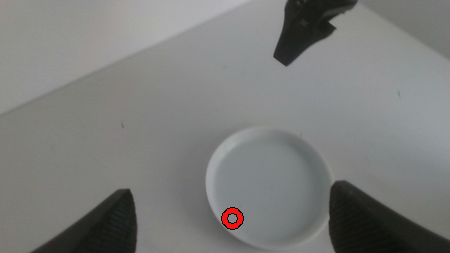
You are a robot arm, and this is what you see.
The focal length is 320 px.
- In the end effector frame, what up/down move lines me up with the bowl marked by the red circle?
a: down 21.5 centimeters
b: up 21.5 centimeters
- a
